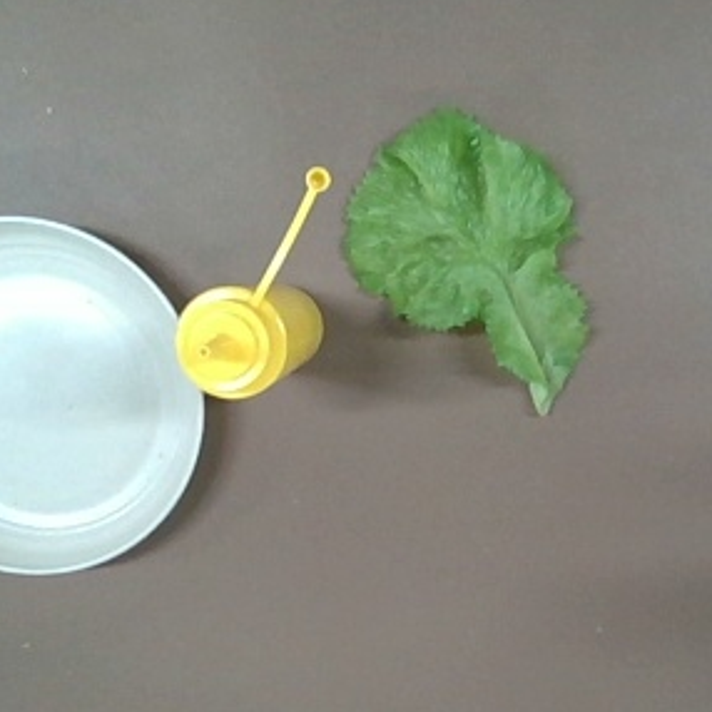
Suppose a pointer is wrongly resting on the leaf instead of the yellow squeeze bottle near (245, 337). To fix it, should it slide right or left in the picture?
left
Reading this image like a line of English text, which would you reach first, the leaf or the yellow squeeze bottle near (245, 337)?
the yellow squeeze bottle
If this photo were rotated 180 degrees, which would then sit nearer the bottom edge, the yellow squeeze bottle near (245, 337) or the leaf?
the leaf
